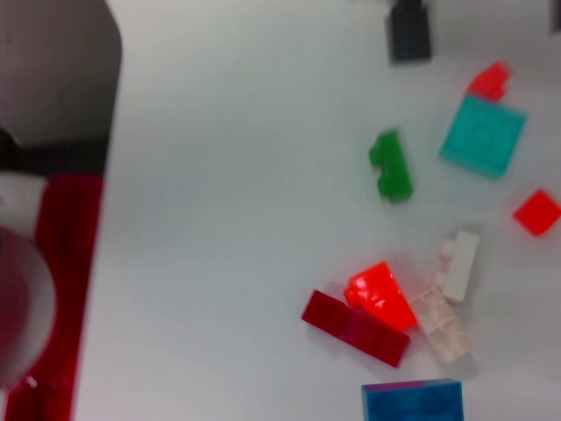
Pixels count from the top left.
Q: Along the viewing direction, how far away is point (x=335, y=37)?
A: It's about 28.0 cm away.
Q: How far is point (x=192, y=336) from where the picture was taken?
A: Its depth is about 25.4 cm.
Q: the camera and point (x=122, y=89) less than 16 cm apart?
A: No.
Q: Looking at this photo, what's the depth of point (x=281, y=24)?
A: Maybe 28.3 cm.
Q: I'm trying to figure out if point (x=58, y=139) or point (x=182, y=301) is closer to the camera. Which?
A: Point (x=182, y=301) is closer to the camera.
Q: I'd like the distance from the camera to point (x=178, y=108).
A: Approximately 27.7 cm.
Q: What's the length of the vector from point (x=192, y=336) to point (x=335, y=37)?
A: That's roughly 16.9 cm.
